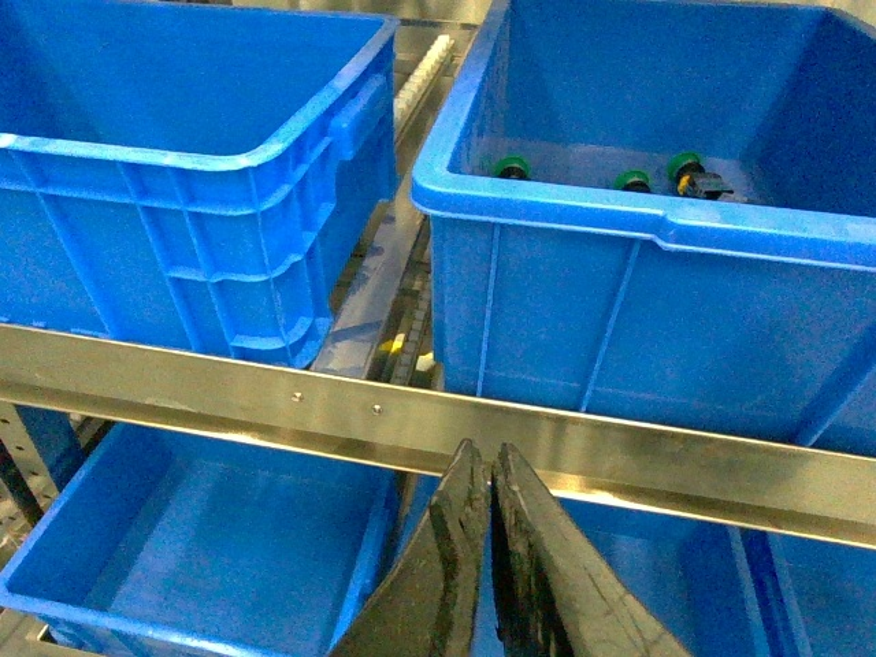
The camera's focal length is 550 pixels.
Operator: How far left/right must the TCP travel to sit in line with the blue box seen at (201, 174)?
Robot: Left: 131 mm
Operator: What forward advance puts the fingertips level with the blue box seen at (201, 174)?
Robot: About 210 mm
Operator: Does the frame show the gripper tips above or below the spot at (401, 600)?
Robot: Above
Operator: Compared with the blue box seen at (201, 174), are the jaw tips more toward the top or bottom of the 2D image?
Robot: Bottom
